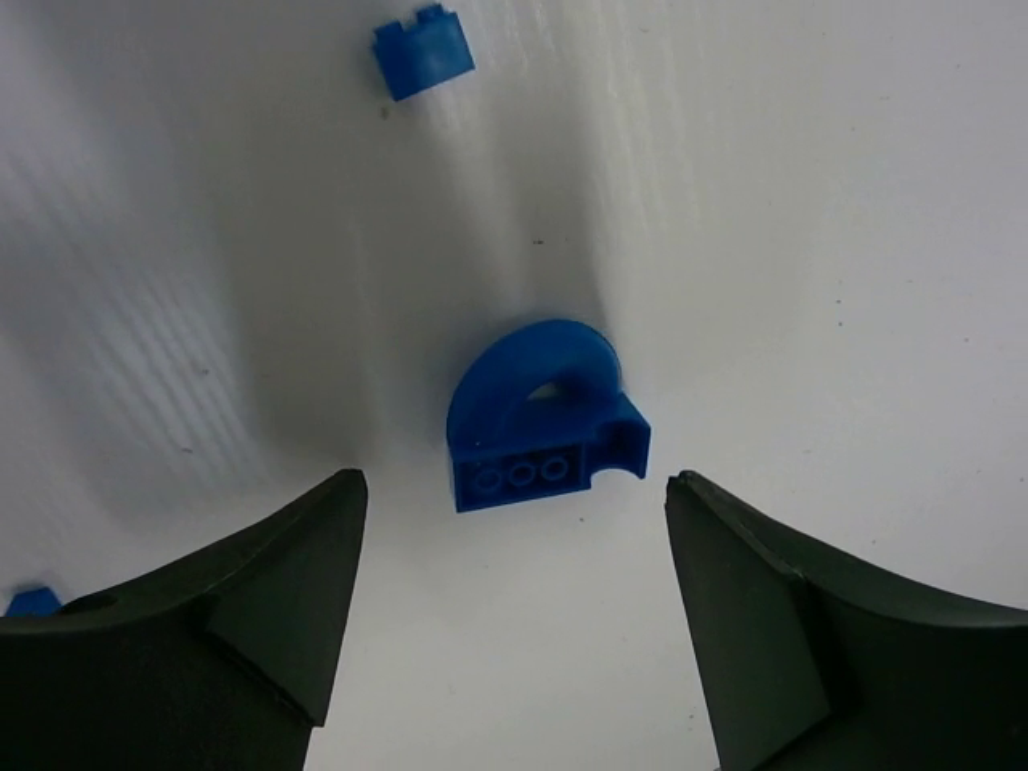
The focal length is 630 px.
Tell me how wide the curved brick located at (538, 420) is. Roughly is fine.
Around 4 cm across.

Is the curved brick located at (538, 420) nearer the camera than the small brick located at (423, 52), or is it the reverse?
The small brick is closer to the camera.

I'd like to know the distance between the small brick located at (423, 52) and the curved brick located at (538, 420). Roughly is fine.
8 cm

